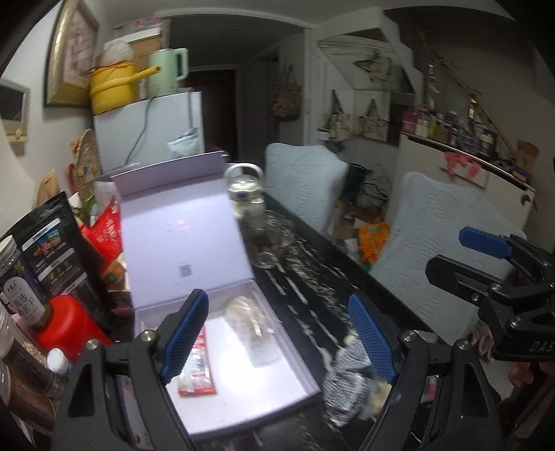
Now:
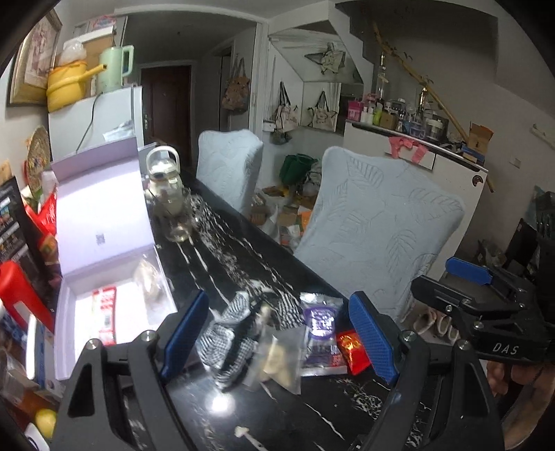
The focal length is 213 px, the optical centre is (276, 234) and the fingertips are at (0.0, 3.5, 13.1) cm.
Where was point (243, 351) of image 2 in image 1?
[364, 391]
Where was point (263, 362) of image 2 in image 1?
[378, 398]
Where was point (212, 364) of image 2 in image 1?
[337, 406]
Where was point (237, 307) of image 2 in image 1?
[359, 351]
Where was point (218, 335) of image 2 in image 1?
[344, 380]
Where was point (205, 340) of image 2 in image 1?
[330, 385]
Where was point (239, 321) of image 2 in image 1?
[365, 365]
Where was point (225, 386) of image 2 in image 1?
[345, 423]
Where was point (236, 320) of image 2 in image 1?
[362, 365]
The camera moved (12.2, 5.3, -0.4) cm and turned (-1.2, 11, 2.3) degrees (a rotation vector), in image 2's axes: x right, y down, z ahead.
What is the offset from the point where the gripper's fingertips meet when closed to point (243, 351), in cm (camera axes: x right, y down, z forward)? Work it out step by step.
Same point in image 1: (364, 391)
Lens distortion: too large to triangulate
Depth ≈ 23.3 cm
Right of the camera ≈ -4.1 cm
Down from the camera ≈ 14.6 cm
Offset = (right, down, depth) - fingertips = (-4.1, 14.6, 23.3) - (0.0, 3.5, 13.1) = (-4.1, 11.1, 10.2) cm
Would closing now pinch that exact spot? no
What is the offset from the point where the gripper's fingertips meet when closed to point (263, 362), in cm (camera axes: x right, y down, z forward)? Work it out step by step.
Same point in image 1: (378, 398)
Lens distortion: too large to triangulate
Depth ≈ 23.3 cm
Right of the camera ≈ -1.6 cm
Down from the camera ≈ 16.0 cm
Offset = (right, down, depth) - fingertips = (-1.6, 16.0, 23.3) - (0.0, 3.5, 13.1) = (-1.6, 12.5, 10.2) cm
Would closing now pinch that exact spot? no
